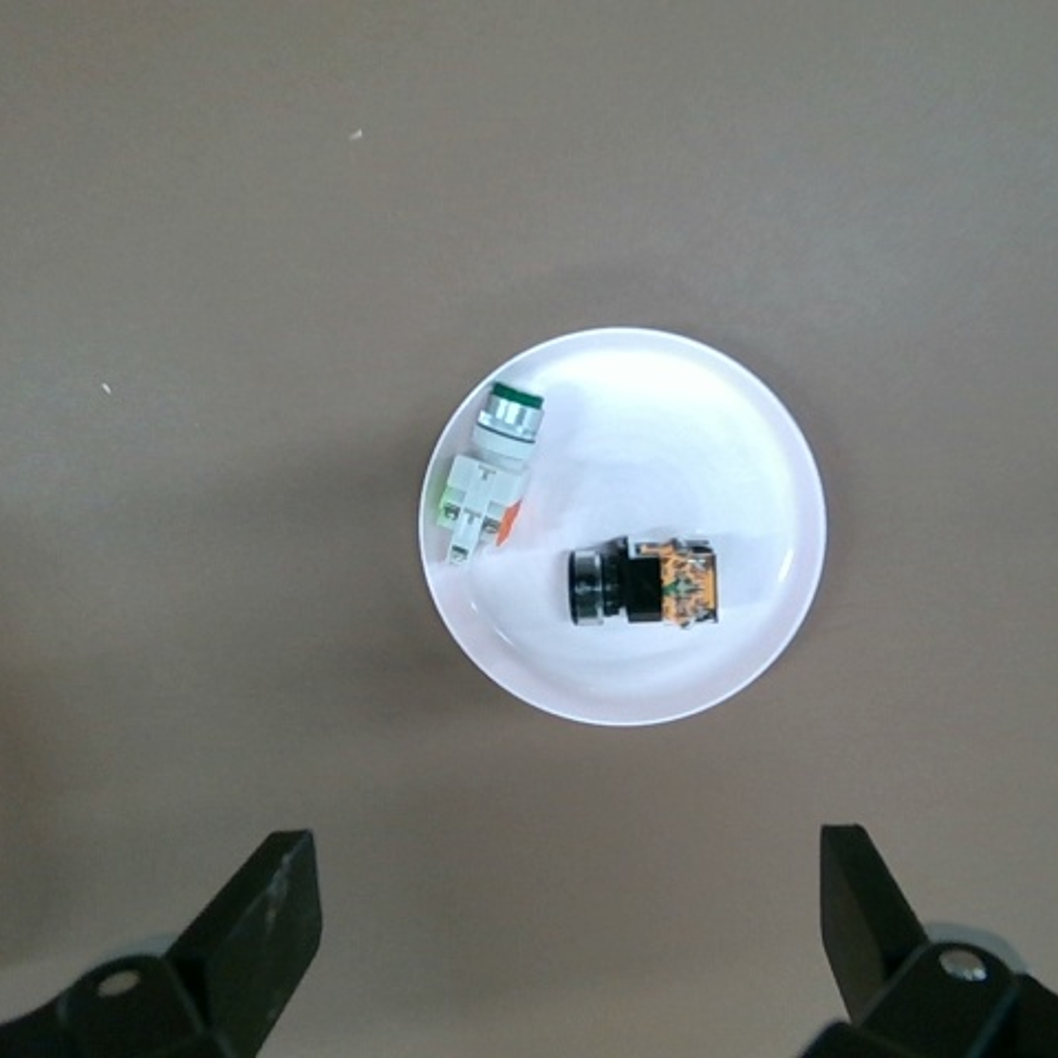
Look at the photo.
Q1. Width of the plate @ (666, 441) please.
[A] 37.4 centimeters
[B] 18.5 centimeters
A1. [B] 18.5 centimeters

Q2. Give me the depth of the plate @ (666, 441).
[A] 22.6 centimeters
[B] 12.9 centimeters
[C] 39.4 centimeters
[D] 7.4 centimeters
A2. [C] 39.4 centimeters

